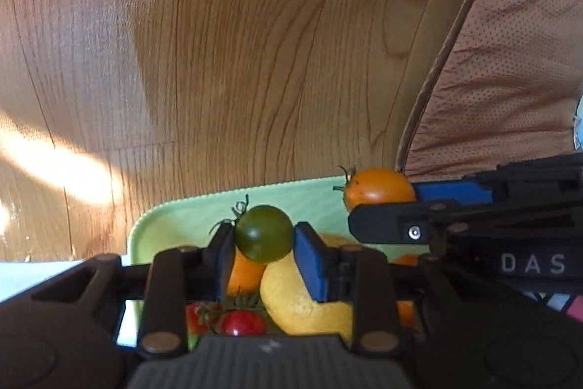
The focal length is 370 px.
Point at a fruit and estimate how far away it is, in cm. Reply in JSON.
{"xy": [264, 228], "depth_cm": 14.7}
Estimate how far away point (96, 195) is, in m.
0.250
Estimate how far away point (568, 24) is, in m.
0.285
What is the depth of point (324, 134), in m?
0.301
